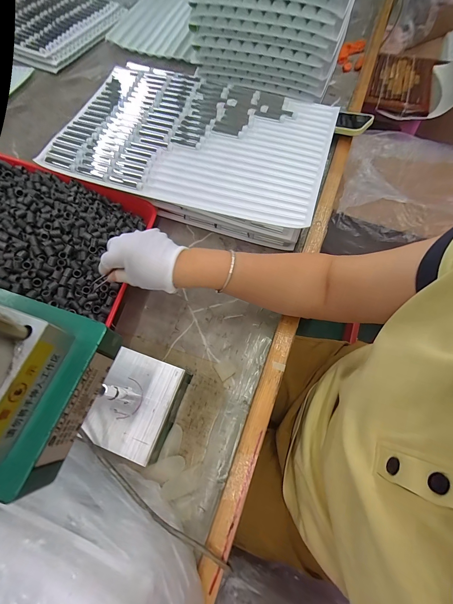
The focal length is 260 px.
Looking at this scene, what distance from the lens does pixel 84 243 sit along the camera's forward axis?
1.433 ft

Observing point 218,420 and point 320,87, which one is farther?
point 320,87

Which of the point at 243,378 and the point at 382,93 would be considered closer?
the point at 243,378

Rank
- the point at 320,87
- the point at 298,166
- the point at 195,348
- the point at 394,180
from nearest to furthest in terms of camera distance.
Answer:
the point at 195,348, the point at 298,166, the point at 320,87, the point at 394,180

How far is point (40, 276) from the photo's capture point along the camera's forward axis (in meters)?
0.402

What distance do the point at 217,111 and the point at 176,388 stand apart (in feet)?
1.722

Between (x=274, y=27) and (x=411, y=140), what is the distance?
61.5cm

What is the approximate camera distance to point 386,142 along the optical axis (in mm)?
883

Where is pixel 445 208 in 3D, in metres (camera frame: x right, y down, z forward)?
(0.647, -0.278, 0.782)

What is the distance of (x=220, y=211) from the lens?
43.3cm

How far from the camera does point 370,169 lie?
0.844 m

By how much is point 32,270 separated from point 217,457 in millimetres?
382

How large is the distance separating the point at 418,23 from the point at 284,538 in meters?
2.167

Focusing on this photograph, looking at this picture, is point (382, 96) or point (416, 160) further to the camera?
point (382, 96)

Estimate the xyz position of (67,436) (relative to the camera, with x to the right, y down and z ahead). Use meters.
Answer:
(-0.097, 0.082, 0.160)

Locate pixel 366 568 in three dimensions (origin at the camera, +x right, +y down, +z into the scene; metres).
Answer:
(0.105, 0.200, 0.198)

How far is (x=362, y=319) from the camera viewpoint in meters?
0.330

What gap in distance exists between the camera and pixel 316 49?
53.6cm

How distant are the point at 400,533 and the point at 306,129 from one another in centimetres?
59.4

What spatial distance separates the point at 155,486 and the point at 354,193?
87.5 centimetres

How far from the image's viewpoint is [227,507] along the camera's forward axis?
1.049ft

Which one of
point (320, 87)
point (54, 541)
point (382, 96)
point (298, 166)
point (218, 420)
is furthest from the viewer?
point (382, 96)

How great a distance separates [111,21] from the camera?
0.781 m
